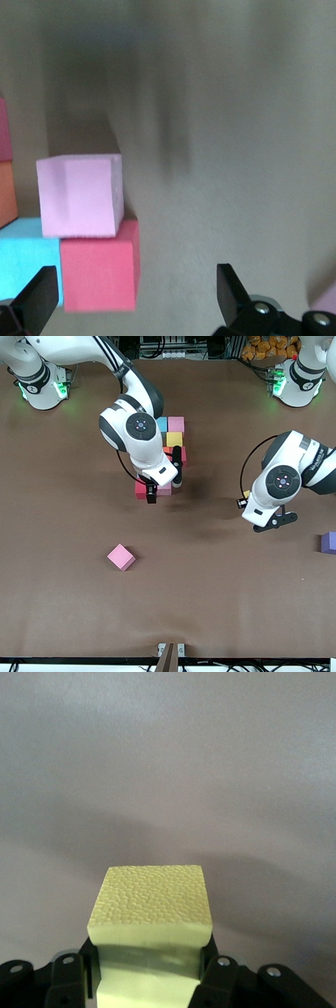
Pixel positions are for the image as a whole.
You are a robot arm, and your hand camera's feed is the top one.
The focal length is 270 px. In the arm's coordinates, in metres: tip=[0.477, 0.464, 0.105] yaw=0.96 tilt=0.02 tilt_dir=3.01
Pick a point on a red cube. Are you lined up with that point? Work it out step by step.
Red cube: pixel (100, 265)
Where the gripper would land: (144, 216)
Offset right in the image ~ -0.033 m
Offset up in the image ~ -0.023 m
Image right, in the arm's axes = (cos(yaw), sin(yaw)) = (cos(0.96), sin(0.96)) = (0.574, 0.819)
Image up, in the arm's axes = (-sin(yaw), cos(yaw)) = (-0.819, 0.574)
Move = offset right * image right + offset up * image up = -0.033 * (0.574, 0.819) + (-0.023) * (-0.819, 0.574) = (0.000, -0.040) m
Target = tip + move = (0.477, 0.464) + (0.000, -0.040) = (0.477, 0.424) m
Distance to move = sqrt(0.000**2 + (-0.040)**2) = 0.040 m
Lined up (within 0.02 m)? 0.040 >= 0.02, so no
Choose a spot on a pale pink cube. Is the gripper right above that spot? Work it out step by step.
Pale pink cube: pixel (80, 195)
Where the gripper would land: (144, 216)
Offset right in the image ~ -0.049 m
Offset up in the image ~ 0.034 m
Image right, in the arm's axes = (cos(yaw), sin(yaw)) = (cos(0.96), sin(0.96)) = (0.574, 0.819)
Image up, in the arm's axes = (-sin(yaw), cos(yaw)) = (-0.819, 0.574)
Move = offset right * image right + offset up * image up = -0.049 * (0.574, 0.819) + 0.034 * (-0.819, 0.574) = (-0.056, -0.021) m
Target = tip + move = (0.477, 0.464) + (-0.056, -0.021) = (0.421, 0.443) m
Distance to move = sqrt((-0.056)**2 + (-0.021)**2) = 0.060 m
Lined up (within 0.02 m)? 0.060 >= 0.02, so no
